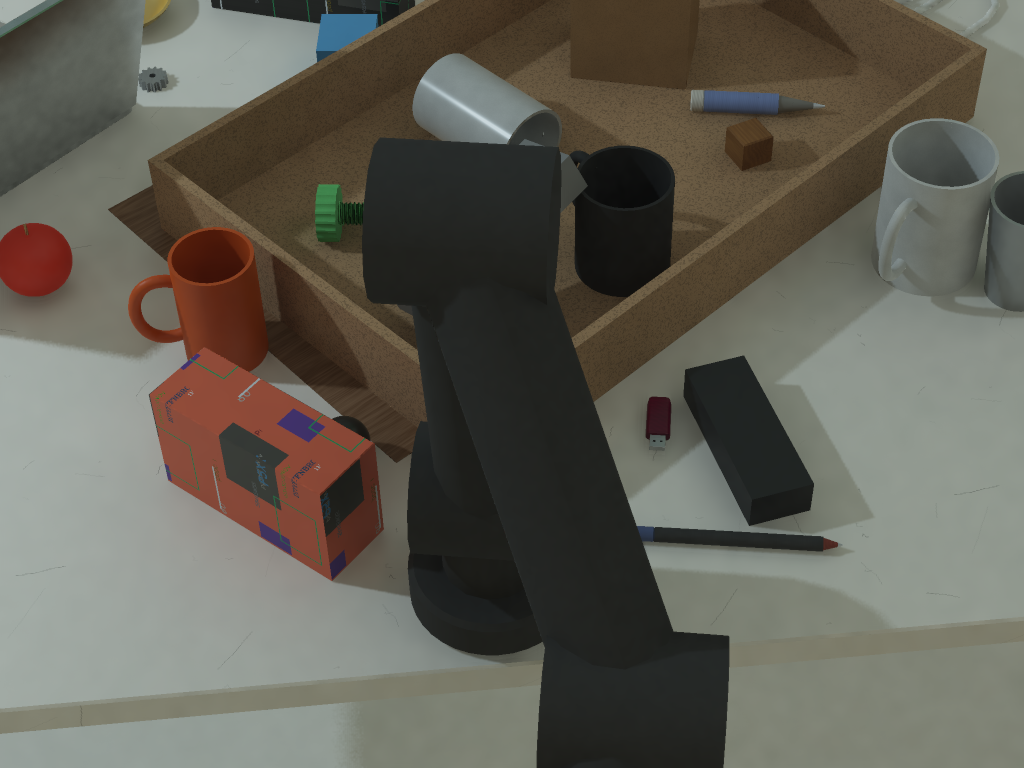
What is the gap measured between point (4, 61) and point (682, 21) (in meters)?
0.580

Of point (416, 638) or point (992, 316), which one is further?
point (992, 316)

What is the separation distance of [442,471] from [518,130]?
542 mm

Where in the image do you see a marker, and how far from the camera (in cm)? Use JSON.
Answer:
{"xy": [747, 102], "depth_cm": 170.8}

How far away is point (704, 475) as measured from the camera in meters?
1.438

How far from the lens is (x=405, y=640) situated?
1340 mm

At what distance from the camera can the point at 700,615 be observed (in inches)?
53.16

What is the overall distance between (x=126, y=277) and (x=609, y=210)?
0.410 metres

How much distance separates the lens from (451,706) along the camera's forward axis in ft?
7.641

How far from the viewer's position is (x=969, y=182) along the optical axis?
5.129 feet

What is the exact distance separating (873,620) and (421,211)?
519mm

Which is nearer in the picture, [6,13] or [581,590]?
[581,590]

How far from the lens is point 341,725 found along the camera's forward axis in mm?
2313

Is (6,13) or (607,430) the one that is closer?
(607,430)

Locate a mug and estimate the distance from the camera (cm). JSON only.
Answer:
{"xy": [623, 234], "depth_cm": 151.4}

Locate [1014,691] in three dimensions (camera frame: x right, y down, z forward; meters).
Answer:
(0.607, 0.371, 2.329)

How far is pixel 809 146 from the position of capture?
66.51 inches

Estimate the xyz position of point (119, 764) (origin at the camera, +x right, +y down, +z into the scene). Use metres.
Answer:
(-0.464, 0.450, 2.282)

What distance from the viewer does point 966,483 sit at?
1.428 meters
